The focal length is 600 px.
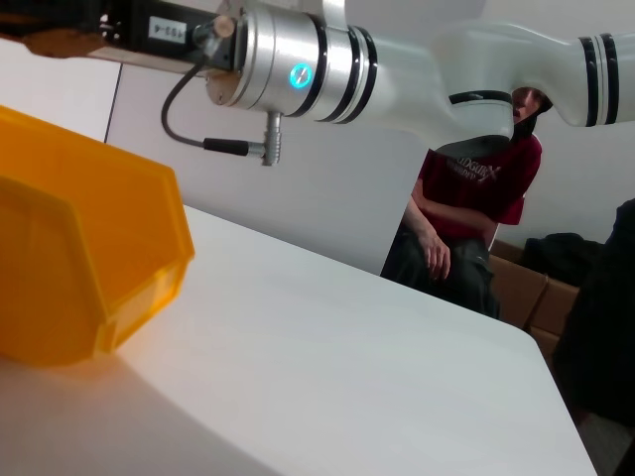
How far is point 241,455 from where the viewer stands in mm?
372

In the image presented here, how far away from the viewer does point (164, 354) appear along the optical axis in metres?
0.449

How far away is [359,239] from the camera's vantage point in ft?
2.641

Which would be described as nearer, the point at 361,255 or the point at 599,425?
the point at 361,255

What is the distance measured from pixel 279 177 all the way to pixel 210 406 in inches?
17.05

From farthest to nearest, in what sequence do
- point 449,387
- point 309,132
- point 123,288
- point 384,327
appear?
point 309,132
point 384,327
point 449,387
point 123,288

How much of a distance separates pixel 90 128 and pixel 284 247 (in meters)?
0.285

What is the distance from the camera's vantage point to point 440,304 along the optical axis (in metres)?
0.745

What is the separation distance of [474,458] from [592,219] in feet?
8.615

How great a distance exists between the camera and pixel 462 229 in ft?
6.255

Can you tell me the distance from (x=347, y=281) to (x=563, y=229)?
2384mm

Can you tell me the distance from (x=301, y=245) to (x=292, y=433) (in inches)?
16.79

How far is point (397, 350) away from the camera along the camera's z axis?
0.584 metres

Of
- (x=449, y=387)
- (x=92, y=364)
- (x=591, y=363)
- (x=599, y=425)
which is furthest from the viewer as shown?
(x=599, y=425)

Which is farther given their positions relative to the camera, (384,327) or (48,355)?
(384,327)

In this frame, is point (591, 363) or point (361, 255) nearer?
point (361, 255)

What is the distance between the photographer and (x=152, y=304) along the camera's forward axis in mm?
435

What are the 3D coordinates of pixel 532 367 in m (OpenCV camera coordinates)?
(0.238, 0.136, 0.654)

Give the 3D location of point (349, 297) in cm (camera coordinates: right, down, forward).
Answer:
(4.4, 6.4, 67.2)

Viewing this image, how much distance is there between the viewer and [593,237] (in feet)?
9.227

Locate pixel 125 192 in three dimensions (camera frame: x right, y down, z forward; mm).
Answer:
(-144, -37, 471)

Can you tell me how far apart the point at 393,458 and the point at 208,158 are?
1.637ft

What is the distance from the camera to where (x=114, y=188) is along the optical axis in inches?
18.58
